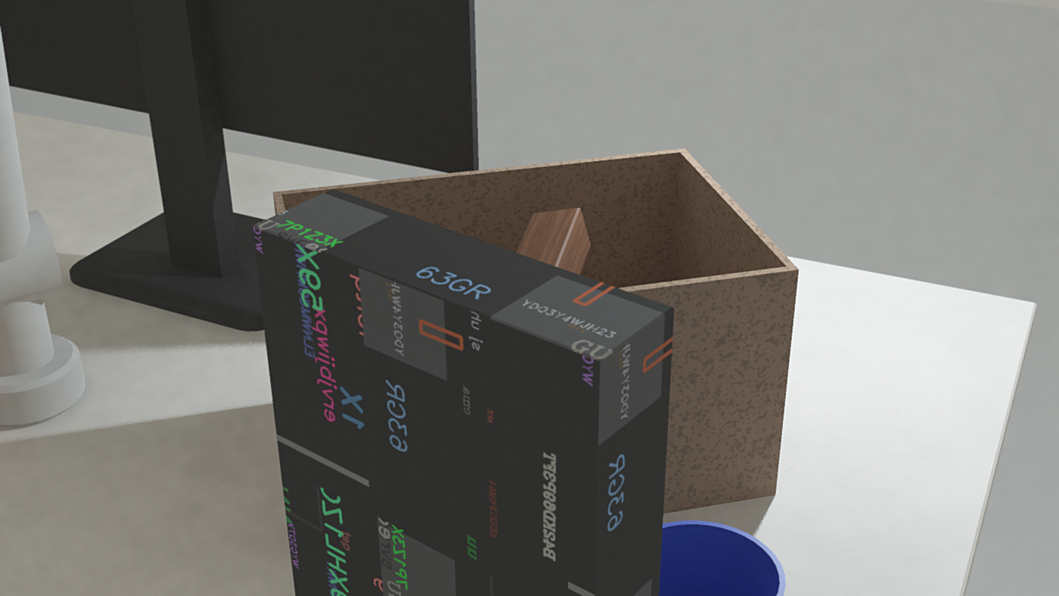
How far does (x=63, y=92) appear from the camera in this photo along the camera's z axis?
3.839 feet

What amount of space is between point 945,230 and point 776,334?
252.5 cm

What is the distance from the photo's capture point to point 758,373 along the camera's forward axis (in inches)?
32.88

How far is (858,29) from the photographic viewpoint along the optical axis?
15.078 feet

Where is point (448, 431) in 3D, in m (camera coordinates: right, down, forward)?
(-0.036, 0.059, 0.588)

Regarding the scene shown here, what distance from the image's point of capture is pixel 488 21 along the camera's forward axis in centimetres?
470.5

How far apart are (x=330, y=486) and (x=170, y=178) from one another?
0.535 meters

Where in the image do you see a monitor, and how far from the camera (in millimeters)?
(253, 85), 1068 millimeters

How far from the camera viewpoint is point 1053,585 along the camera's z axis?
207.5 centimetres

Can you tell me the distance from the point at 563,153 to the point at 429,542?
3.045 metres

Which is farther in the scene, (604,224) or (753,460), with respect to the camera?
(604,224)

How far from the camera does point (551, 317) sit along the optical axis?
0.542 m

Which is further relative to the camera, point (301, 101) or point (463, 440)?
point (301, 101)

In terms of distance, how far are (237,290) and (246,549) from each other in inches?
13.18

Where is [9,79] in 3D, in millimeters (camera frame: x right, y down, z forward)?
(-469, -197, 1194)

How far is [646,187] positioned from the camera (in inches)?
38.45

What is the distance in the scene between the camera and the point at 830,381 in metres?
1.011

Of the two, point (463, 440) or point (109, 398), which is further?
point (109, 398)
